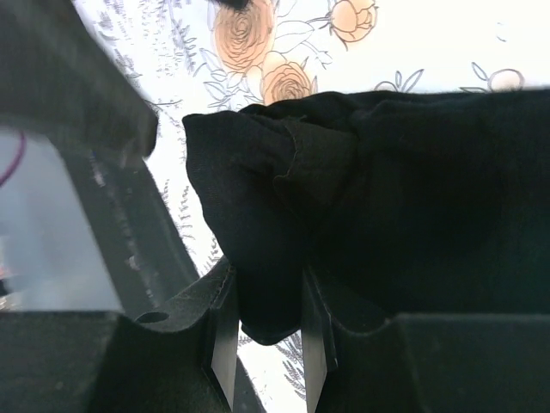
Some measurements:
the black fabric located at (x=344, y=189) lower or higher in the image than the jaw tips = higher
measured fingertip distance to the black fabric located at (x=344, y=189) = 5.4 cm
